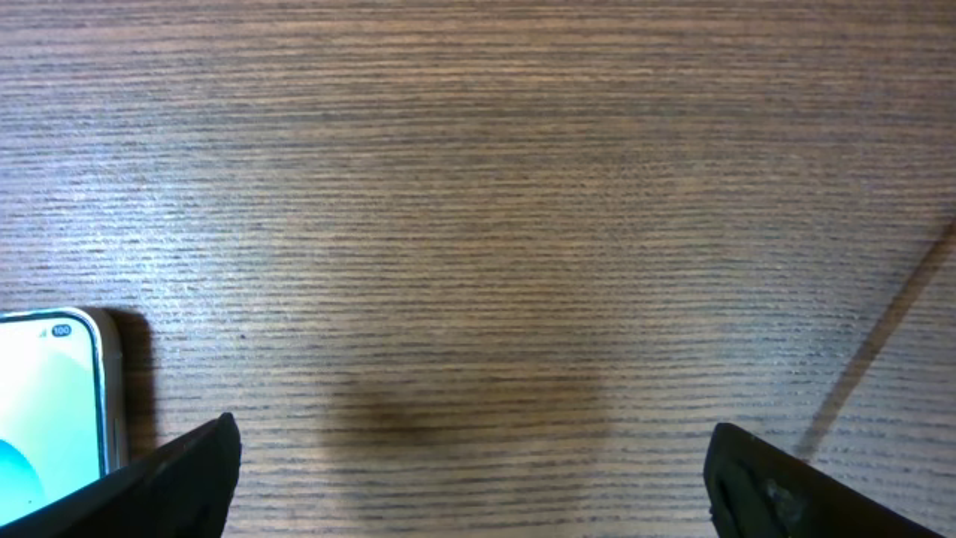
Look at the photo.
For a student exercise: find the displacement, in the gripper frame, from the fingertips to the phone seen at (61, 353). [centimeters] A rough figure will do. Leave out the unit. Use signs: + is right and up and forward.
[-10, 1, 2]
